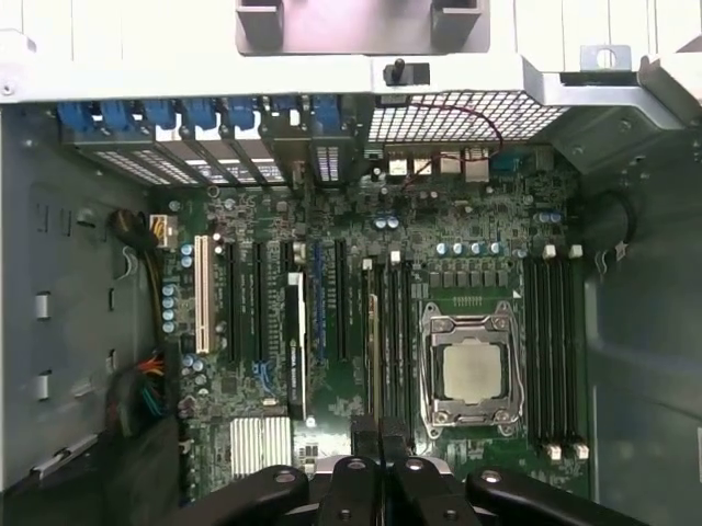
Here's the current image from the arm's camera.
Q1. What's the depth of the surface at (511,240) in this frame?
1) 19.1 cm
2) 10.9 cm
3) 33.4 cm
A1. 3

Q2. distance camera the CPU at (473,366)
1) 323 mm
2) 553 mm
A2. 1

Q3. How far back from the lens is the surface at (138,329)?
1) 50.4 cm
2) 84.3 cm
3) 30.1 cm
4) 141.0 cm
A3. 3

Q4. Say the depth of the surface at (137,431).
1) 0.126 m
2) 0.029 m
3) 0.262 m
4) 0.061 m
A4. 3

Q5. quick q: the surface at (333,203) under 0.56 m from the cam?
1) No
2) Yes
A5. 2

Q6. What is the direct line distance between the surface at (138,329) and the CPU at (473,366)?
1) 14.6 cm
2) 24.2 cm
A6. 2

